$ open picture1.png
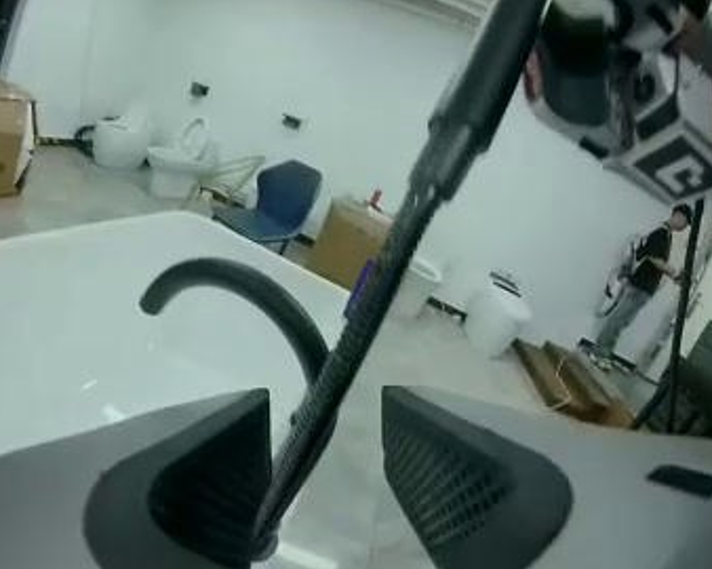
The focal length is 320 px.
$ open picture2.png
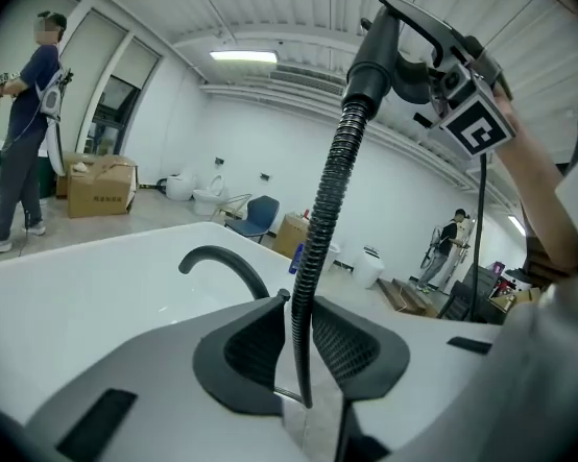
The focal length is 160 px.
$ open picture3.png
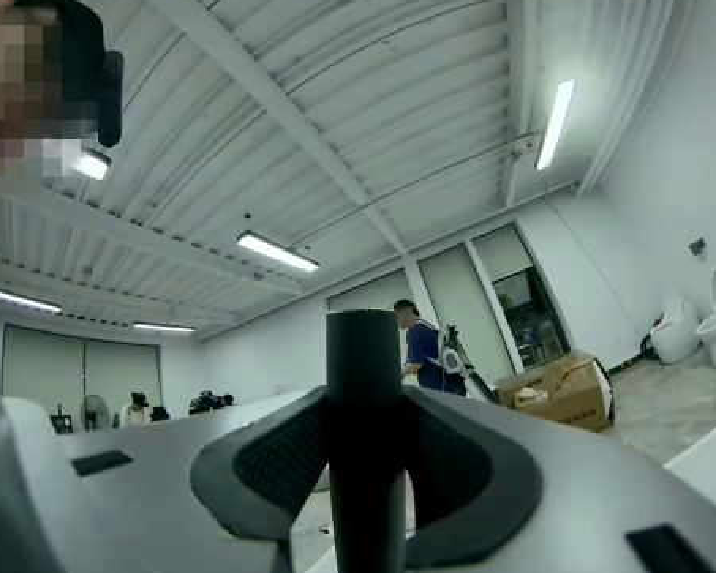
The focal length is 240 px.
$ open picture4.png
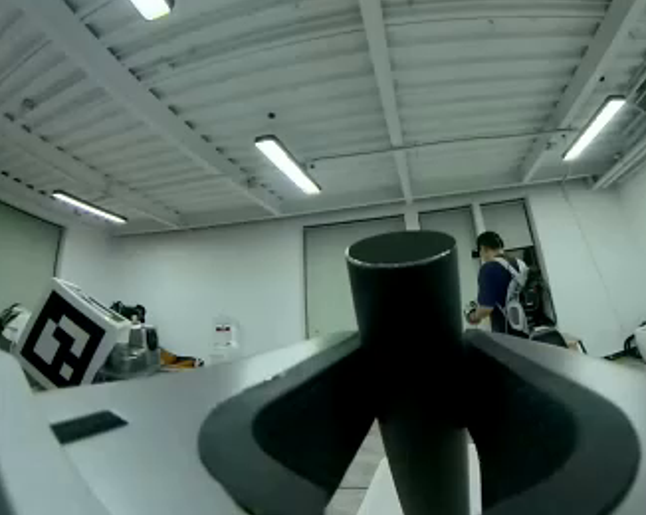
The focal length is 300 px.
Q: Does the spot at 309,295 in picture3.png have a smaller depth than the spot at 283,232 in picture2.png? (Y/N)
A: N
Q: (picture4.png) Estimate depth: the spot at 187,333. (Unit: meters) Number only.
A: 4.85
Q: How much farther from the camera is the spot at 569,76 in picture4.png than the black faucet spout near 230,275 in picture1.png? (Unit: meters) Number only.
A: 1.38
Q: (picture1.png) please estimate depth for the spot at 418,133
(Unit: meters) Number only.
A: 2.60
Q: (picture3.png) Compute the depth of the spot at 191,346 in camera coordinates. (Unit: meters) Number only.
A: 5.24
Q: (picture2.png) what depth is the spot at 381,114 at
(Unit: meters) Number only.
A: 2.04
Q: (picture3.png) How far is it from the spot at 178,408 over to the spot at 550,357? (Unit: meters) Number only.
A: 7.18
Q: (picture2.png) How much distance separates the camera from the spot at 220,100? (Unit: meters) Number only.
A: 2.81
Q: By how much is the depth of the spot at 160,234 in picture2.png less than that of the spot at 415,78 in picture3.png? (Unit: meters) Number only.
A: 0.59
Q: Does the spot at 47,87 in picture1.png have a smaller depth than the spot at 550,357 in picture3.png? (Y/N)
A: Y
